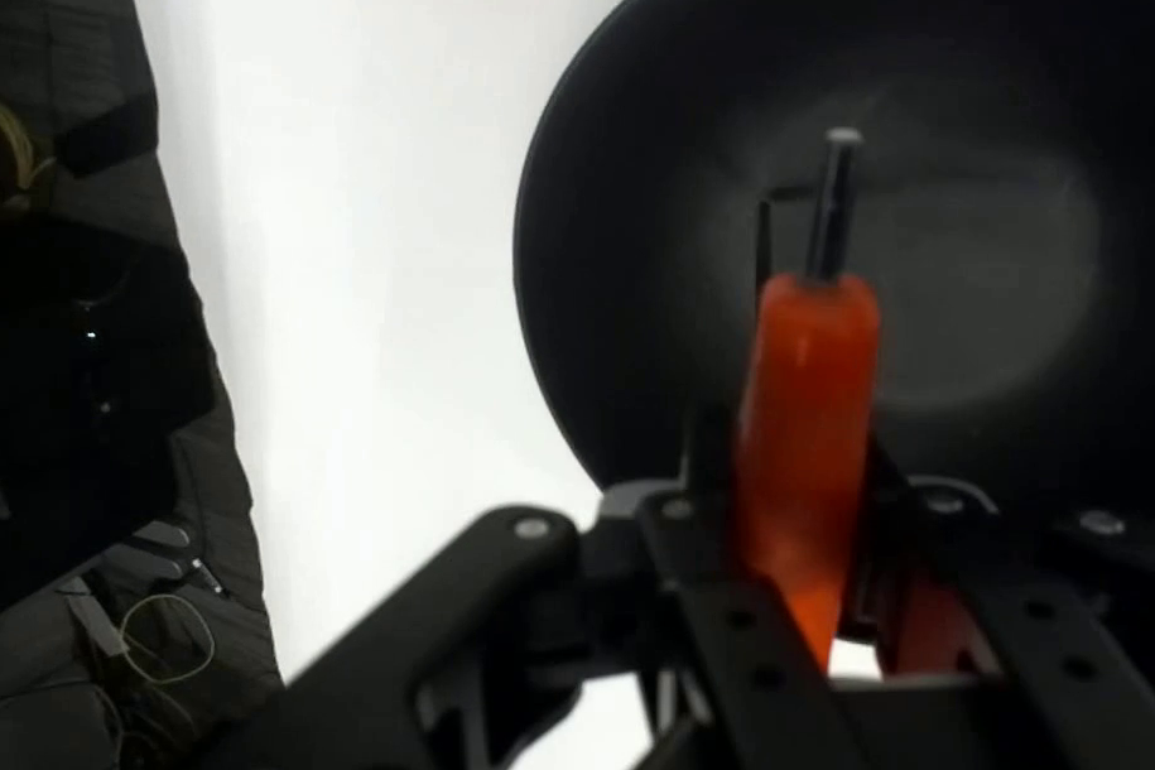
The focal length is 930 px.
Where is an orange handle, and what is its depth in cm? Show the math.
Pixel: (812, 378)
Opposite edges: (735, 461), (863, 474)
Apparent size = √((863 - 735)² + (474 - 461)²) = 129 px
Actual size ≈ 1.9 cm
Depth = focal length × actual size / apparent size = 930 × 1.9 / 129 = 13.7 cm
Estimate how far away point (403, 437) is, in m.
0.380
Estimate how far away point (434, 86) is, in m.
0.305
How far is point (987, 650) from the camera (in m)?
0.098
